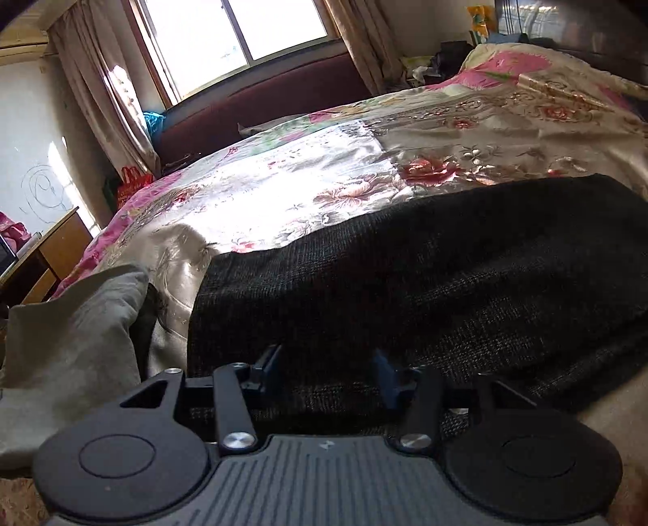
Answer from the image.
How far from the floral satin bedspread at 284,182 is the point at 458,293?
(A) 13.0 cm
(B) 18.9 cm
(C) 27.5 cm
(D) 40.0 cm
(D)
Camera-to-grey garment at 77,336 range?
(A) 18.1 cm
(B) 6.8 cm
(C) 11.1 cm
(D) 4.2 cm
(A)
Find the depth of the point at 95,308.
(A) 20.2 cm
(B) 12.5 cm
(A)
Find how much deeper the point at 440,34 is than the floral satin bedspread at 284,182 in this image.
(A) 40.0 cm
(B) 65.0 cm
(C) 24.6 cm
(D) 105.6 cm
(D)
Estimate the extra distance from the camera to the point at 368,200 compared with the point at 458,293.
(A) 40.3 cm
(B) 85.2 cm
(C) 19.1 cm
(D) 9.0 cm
(C)
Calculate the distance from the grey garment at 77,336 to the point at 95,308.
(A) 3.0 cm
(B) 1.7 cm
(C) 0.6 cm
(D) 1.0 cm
(A)
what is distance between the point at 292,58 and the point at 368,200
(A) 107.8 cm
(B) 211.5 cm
(B)
